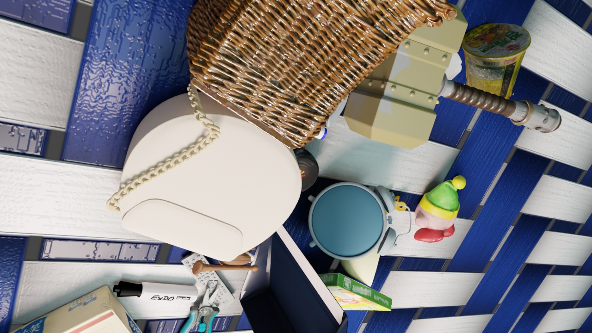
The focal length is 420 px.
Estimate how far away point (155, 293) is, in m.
0.628
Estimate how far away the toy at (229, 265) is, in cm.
65.2
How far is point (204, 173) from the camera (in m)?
0.477
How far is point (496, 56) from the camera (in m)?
0.645
